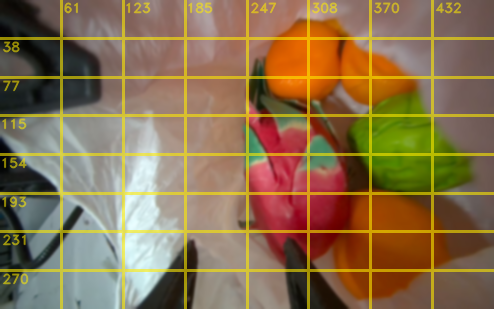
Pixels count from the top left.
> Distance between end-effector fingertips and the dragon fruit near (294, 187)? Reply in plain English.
Right now, the dragon fruit near (294, 187) is 4.7 cm from the gripper tips.
